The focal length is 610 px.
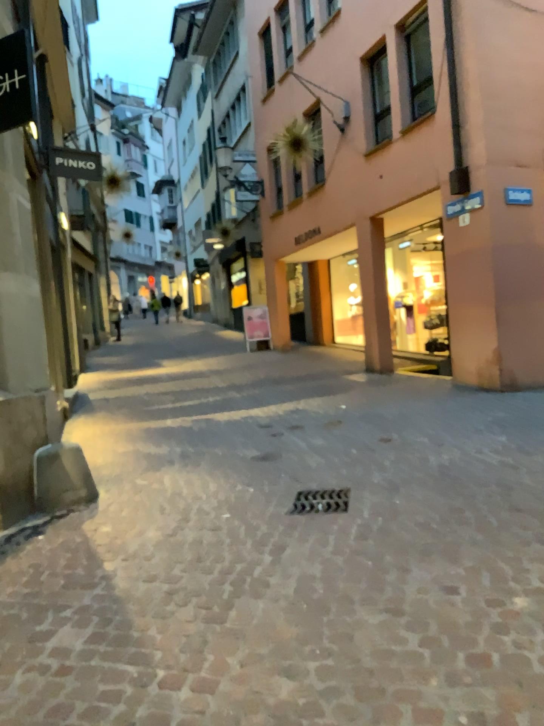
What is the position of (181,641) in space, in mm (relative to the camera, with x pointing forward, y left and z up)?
(2381, 350, -1118)

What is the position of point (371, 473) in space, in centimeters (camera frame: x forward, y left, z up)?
(443, -73, -86)

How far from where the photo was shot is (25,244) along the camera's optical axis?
4.36 metres

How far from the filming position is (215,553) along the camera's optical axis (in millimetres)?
3178

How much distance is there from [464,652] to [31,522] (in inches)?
107

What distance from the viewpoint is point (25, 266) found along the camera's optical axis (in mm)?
4336

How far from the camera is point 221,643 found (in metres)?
2.34

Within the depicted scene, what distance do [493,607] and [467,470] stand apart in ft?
6.24

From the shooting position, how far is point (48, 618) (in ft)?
8.65

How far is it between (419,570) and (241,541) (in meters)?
0.99

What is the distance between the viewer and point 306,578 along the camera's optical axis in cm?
282

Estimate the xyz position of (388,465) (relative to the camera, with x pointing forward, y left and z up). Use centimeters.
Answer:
(460, -89, -83)

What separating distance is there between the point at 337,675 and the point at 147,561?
1360 millimetres

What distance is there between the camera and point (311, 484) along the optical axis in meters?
4.27

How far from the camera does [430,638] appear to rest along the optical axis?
2.23 m

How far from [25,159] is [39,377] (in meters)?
1.56

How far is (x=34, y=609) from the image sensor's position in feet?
8.91
